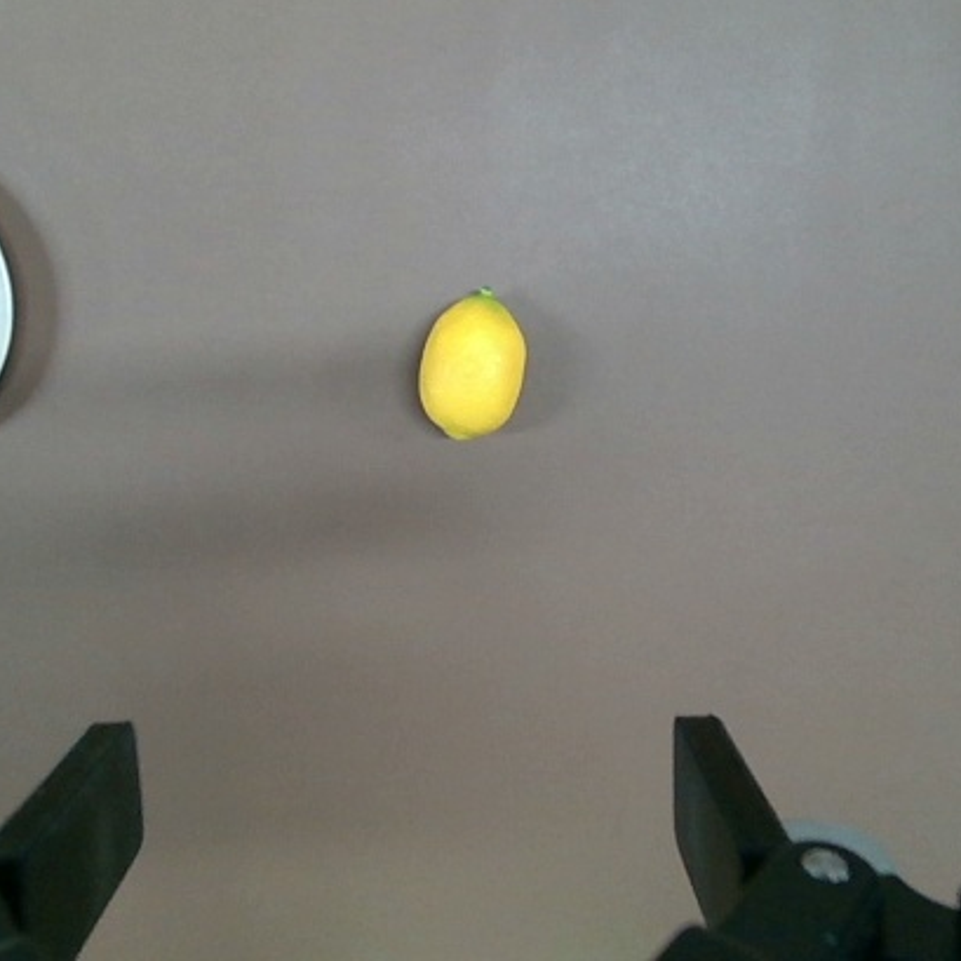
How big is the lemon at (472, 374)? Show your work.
Physical span ≈ 8.5 cm
Opposite edges: (472, 294), (472, 438)
Apparent span = 438 − 294 = 144 px
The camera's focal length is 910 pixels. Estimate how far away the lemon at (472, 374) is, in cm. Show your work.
Distance = focal length × physical span ÷ apparent span = 910 × 8.5 ÷ 144 = 53.7 cm
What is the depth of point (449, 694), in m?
0.626
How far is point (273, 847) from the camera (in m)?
0.652
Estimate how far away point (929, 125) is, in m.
0.550
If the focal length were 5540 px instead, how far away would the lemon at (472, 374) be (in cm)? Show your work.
Distance = focal length × physical span ÷ apparent span = 5540 × 8.5 ÷ 144 = 327.0 cm
